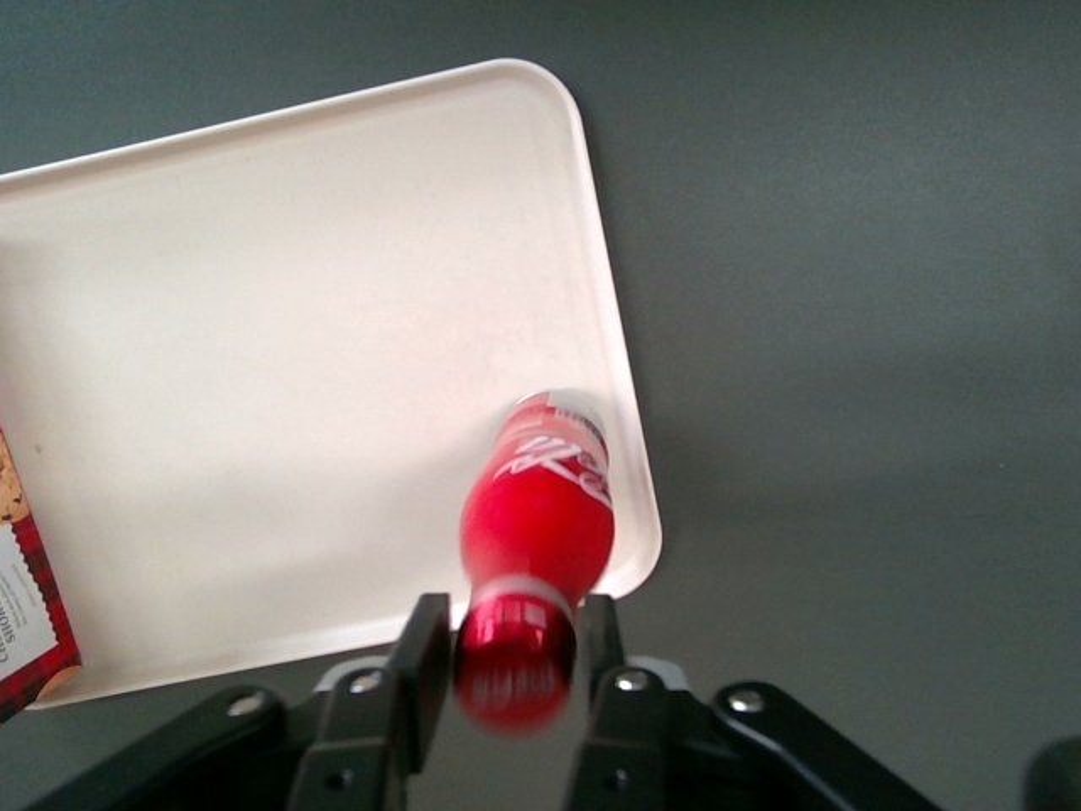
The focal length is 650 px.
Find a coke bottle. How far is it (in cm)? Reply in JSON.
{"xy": [541, 516], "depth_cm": 18.1}
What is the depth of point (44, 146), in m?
0.31
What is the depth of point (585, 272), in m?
0.32
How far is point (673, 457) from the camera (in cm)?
33.2
